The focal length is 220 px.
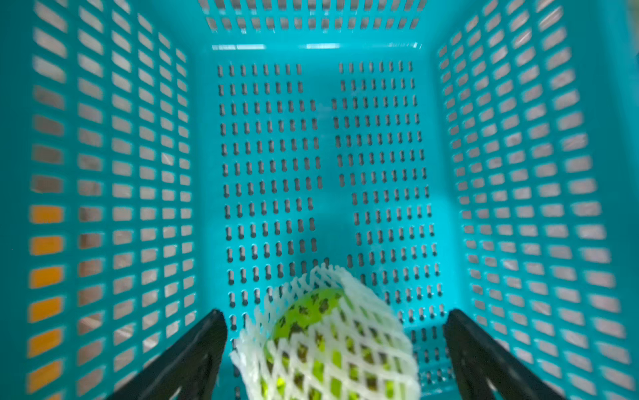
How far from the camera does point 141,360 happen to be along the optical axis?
0.11 m

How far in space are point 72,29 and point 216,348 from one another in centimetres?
14.0

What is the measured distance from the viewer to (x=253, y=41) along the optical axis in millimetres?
177

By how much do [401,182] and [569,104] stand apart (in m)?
0.10

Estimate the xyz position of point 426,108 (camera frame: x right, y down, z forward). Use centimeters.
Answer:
(8.5, -7.0, 19.7)

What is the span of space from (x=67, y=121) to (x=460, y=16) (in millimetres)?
238

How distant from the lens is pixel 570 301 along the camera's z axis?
0.12 metres

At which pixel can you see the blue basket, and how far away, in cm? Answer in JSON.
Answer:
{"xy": [276, 155], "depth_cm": 17.9}

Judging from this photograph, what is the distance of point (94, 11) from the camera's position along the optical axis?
0.342 ft

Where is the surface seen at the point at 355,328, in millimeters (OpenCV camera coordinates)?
(12, 57, 102)

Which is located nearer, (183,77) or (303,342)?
(303,342)

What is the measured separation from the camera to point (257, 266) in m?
0.17

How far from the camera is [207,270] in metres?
0.16

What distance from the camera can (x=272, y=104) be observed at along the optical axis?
7.17 inches

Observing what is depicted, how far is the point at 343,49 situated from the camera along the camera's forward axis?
0.19 m

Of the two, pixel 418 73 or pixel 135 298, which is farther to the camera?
pixel 418 73

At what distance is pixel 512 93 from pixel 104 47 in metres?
0.23

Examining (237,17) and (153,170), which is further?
(237,17)
